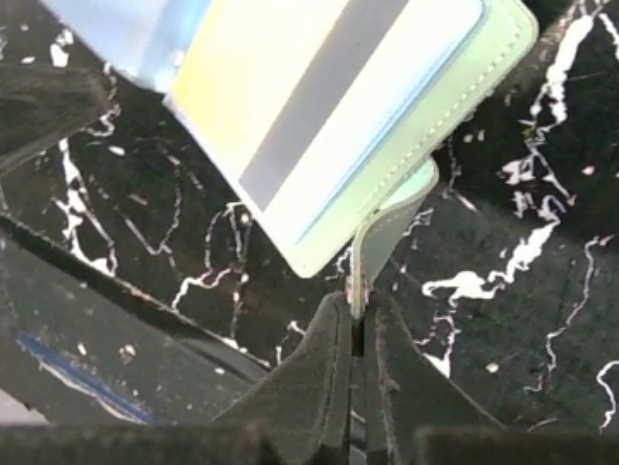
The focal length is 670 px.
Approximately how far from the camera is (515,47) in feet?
0.467

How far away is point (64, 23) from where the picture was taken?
0.217m

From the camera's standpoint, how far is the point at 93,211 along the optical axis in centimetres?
27.5

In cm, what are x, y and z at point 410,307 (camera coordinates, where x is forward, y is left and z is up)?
(21.3, -3.2, -2.4)

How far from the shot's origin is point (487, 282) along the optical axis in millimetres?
193

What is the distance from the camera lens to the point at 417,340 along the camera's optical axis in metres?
0.218

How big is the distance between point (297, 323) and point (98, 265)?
0.099 m

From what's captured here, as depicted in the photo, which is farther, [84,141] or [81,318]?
[81,318]

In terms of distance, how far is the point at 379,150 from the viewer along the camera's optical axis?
0.549ft

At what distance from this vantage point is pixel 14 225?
0.316 m

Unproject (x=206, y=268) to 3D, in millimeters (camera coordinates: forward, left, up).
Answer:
(256, 38, -13)

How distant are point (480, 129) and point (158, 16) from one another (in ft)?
0.321

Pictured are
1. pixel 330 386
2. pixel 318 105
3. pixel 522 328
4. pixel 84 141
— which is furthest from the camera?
pixel 84 141

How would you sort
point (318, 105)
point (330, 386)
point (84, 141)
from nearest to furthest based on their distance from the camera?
point (330, 386), point (318, 105), point (84, 141)

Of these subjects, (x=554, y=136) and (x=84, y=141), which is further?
(x=84, y=141)

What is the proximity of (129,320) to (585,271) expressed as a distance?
0.203m

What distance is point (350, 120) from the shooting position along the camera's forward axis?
0.169 meters

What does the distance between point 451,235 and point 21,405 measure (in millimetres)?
306

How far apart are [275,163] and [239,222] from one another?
0.161 ft

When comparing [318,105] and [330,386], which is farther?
[318,105]

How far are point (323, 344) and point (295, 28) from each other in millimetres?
92

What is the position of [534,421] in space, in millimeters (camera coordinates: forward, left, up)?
(208, -71, -60)

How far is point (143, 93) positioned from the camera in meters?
0.230
